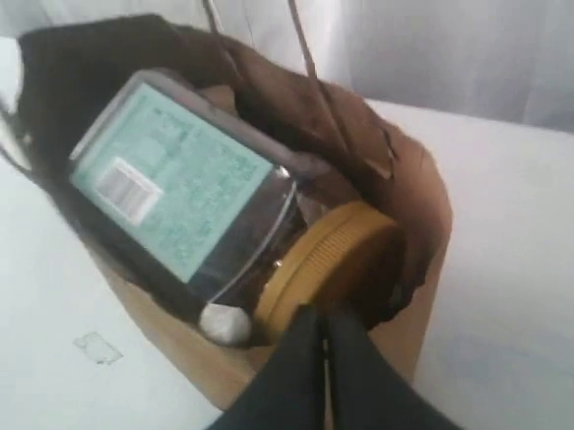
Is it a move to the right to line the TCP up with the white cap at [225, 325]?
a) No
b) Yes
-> a) No
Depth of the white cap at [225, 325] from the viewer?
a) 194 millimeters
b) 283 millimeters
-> a) 194 millimeters
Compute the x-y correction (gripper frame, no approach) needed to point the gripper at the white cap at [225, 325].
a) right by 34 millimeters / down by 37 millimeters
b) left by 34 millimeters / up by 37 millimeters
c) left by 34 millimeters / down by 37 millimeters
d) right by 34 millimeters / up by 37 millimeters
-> c) left by 34 millimeters / down by 37 millimeters
